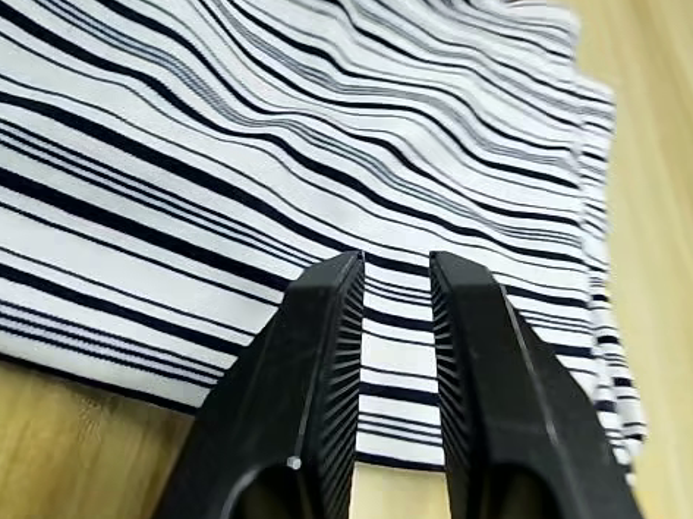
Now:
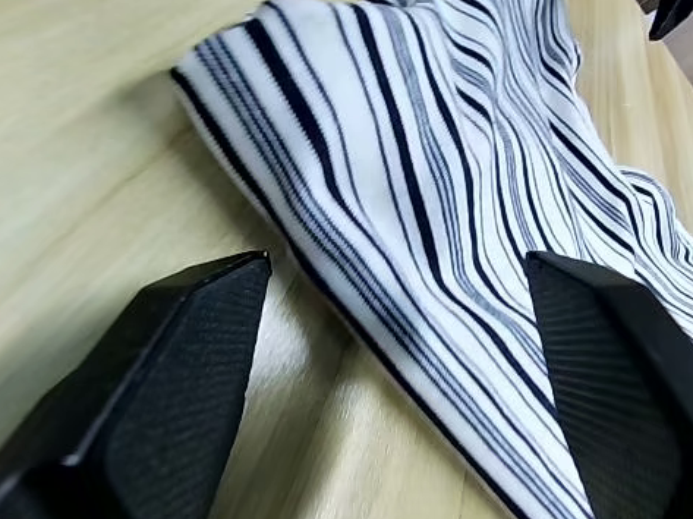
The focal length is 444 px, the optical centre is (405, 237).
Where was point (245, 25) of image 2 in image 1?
out of view
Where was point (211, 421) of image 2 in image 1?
on the gripper
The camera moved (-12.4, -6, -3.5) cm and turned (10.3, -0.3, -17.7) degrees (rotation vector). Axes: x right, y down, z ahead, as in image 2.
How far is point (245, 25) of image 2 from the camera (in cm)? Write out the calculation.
Match in image 1: out of view, so can't triangulate
Depth ≈ 10.4 cm
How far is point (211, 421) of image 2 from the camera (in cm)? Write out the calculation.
Match in image 1: it moves with the camera, so can't triangulate
Depth ≈ 7.8 cm
